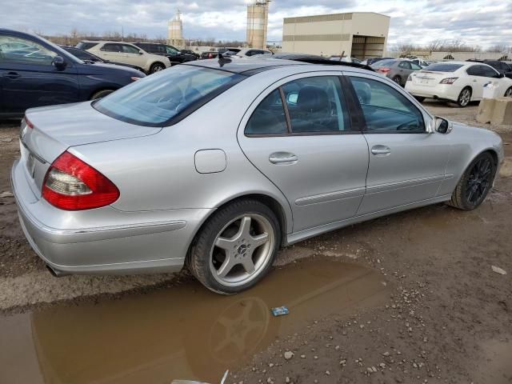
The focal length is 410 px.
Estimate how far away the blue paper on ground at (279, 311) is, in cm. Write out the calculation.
Edges: (271, 312), (288, 309)
Actual size ~ 11.4 cm
Size in the image = sqrt((288 - 271)**2 + (312 - 309)**2) = 17 px
Distance from the camera = focal length * actual size / size in the image = 410 * 11.4 / 17 = 274.9 cm
